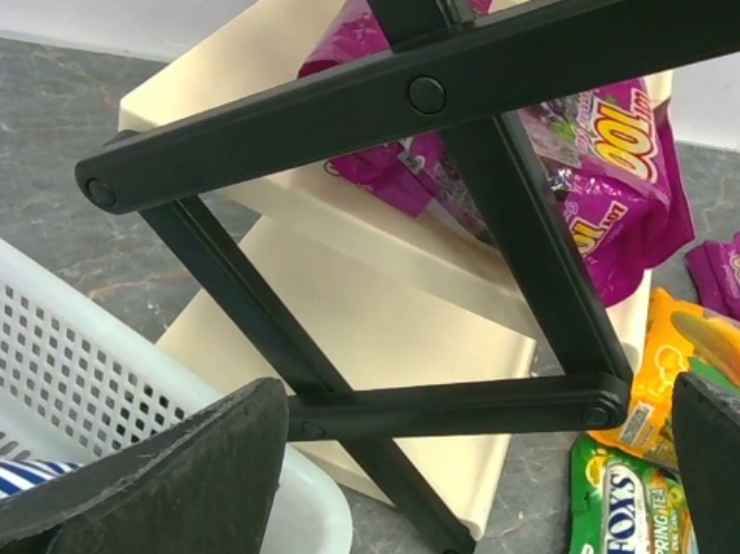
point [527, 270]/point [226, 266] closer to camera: point [527, 270]
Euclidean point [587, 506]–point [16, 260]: 15.3 inches
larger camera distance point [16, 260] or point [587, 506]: point [587, 506]
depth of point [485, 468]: 17.6 inches
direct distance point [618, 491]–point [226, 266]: 13.2 inches
